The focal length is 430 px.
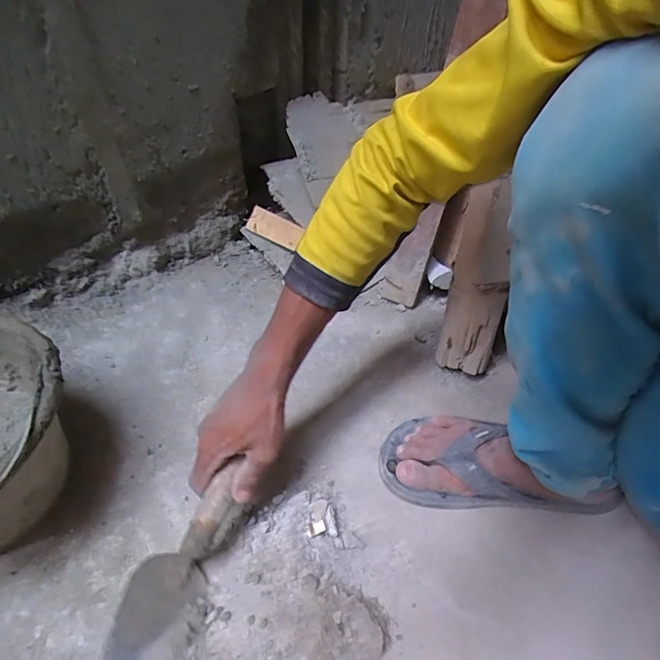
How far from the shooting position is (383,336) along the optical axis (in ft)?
2.23

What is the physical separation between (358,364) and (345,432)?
117 mm

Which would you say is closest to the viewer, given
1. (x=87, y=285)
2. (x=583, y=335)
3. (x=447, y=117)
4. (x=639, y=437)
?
(x=583, y=335)

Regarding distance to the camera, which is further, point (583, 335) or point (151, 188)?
point (151, 188)

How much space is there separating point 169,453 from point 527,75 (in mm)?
521

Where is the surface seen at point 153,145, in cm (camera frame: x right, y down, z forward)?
(-26.2, -27.4, 63.3)

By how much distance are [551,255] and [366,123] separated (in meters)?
0.69

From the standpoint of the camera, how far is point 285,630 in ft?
1.32

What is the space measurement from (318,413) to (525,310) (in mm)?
348

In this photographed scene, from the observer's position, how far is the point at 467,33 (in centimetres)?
54.4

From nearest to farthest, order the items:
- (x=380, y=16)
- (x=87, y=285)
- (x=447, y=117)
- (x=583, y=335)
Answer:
1. (x=583, y=335)
2. (x=447, y=117)
3. (x=87, y=285)
4. (x=380, y=16)

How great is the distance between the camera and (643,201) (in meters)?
0.19

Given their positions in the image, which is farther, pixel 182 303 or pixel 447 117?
pixel 182 303

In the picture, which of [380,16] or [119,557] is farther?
[380,16]

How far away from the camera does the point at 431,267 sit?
2.301 ft

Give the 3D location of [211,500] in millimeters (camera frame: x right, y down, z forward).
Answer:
(-114, 164, 410)

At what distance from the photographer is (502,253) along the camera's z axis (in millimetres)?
483

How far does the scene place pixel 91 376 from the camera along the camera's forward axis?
605mm

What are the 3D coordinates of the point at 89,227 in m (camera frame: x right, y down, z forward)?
(-0.363, -0.155, 0.643)

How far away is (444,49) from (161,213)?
26.95 inches

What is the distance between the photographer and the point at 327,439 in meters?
0.55

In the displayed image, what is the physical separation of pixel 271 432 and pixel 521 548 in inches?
12.20

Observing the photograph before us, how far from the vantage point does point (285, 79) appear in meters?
0.76
